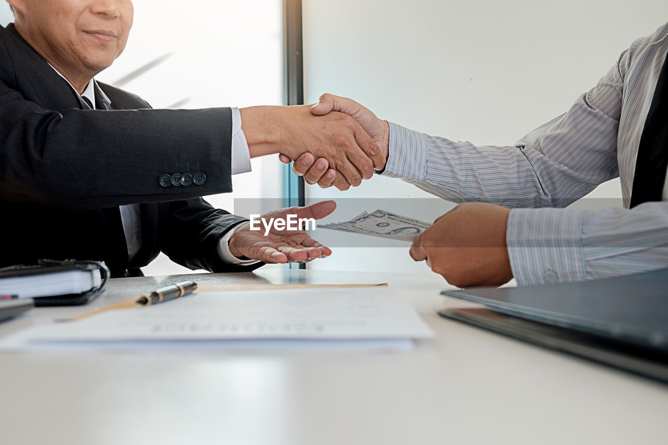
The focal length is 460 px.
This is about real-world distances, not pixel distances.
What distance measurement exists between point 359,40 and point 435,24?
564 mm

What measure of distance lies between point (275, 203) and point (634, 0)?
209 centimetres

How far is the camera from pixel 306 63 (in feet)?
9.82

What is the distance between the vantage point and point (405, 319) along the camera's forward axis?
16.7 inches

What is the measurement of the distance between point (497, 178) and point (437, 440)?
1075mm

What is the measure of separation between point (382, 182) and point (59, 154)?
187 centimetres

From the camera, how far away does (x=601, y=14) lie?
1.48 m

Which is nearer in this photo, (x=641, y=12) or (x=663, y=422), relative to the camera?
(x=663, y=422)

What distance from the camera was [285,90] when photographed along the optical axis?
116 inches

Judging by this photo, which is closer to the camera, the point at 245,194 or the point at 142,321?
the point at 142,321

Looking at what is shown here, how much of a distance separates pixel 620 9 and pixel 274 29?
2059 mm

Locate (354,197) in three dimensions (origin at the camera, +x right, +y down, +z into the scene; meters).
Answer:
(0.12, -0.14, 2.69)

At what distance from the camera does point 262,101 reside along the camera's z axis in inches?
110

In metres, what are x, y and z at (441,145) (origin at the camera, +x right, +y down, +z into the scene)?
(0.29, -0.21, 1.23)

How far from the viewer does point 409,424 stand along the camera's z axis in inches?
9.9

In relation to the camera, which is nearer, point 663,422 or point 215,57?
point 663,422

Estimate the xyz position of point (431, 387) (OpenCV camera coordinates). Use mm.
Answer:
(65, 111, 306)

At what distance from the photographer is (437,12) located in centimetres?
207

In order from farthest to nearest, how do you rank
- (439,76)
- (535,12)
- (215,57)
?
(215,57), (439,76), (535,12)

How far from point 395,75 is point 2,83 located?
5.81ft

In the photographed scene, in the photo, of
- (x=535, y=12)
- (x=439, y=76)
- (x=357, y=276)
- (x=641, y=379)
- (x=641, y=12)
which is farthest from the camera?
(x=439, y=76)

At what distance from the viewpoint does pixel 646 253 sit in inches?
21.5

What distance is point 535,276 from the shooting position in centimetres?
61
